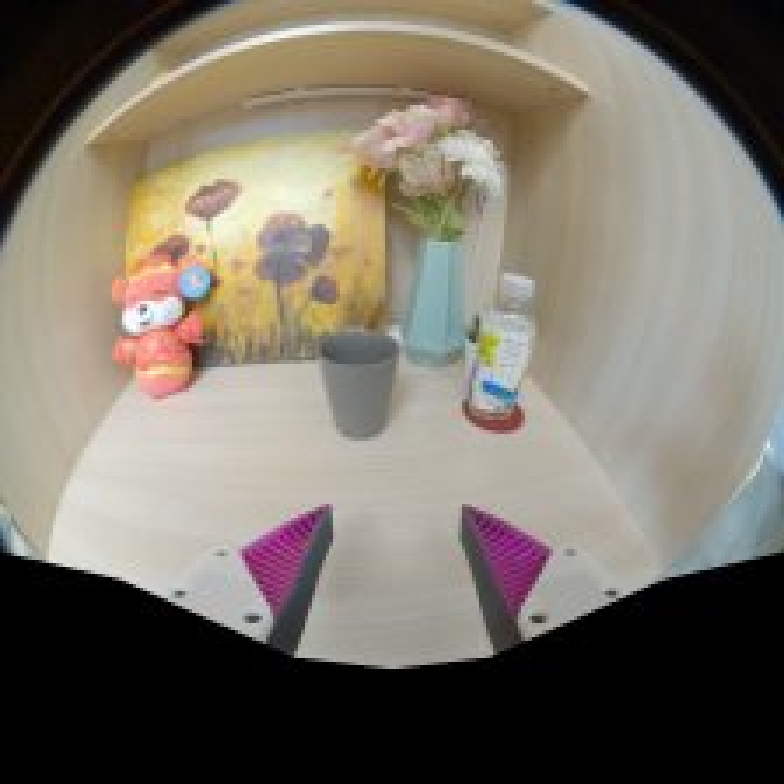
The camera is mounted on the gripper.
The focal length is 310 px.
<question>How long is the grey cup at pixel [372, 376] in reality?
A) 175 mm
B) 124 mm</question>
<answer>B)</answer>
<question>How wide do my fingers need to spread to hold the grey cup at pixel [372, 376]?
A) 119 mm
B) 63 mm</question>
<answer>B)</answer>
